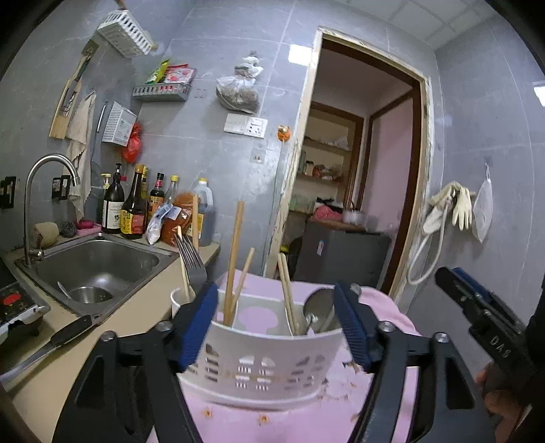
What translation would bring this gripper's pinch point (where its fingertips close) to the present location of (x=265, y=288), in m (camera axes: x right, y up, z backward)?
(-0.020, -0.112, -0.382)

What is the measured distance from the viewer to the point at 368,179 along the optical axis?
1857mm

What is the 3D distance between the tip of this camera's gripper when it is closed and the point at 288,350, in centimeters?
8.2

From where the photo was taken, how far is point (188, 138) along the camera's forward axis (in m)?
0.776

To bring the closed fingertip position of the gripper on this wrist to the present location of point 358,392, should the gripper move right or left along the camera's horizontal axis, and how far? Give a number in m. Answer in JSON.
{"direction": "right", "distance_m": 0.122}

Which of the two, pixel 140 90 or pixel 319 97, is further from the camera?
pixel 319 97

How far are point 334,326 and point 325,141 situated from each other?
2174 millimetres

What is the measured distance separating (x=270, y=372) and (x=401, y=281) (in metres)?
1.050

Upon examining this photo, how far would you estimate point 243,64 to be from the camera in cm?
65.2

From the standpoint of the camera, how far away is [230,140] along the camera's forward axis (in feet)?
2.593

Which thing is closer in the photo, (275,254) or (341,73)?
(275,254)

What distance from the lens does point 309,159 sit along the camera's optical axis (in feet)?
7.041

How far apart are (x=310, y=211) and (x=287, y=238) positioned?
1.237ft

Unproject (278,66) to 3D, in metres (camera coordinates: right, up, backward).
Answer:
(0.021, 0.748, -0.742)

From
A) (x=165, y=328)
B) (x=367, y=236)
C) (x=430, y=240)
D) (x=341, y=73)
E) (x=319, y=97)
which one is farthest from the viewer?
(x=319, y=97)

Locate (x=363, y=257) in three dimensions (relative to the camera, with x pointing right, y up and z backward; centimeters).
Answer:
(60.7, -18.3, -130.7)

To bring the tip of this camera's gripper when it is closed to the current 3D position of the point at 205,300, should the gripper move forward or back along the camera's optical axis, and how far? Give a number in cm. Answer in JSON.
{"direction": "back", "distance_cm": 3.5}

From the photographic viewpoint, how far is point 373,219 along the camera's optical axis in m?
1.680

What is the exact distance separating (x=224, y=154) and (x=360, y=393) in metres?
0.862

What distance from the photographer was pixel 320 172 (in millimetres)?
2133

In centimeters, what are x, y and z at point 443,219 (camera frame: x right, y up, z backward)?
(79.6, 4.8, -73.9)

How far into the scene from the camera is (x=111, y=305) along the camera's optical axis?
26.7cm

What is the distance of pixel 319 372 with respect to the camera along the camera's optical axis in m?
0.187

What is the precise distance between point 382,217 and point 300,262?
0.765 meters

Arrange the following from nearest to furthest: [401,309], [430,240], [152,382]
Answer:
[152,382] → [430,240] → [401,309]

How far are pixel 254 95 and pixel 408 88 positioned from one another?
1.410 metres

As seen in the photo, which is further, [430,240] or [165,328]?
[430,240]
